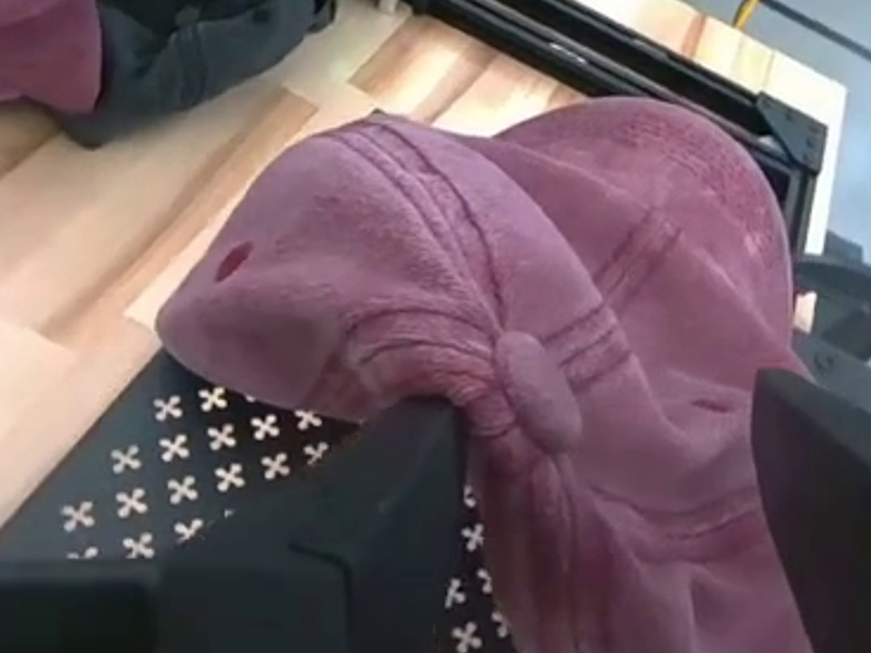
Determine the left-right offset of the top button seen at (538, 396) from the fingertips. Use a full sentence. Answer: The lateral move that lines the hand up with the top button seen at (538, 396) is 1.1 cm to the left.
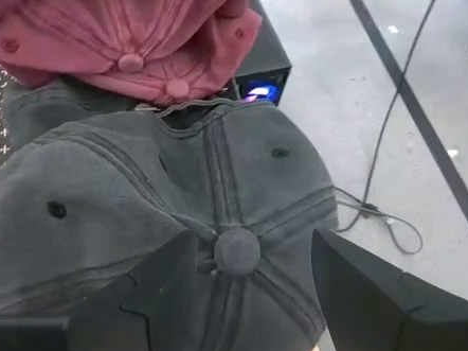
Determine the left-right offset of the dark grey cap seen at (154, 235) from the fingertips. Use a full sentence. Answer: The lateral move that lines the hand up with the dark grey cap seen at (154, 235) is 3.8 cm to the left.
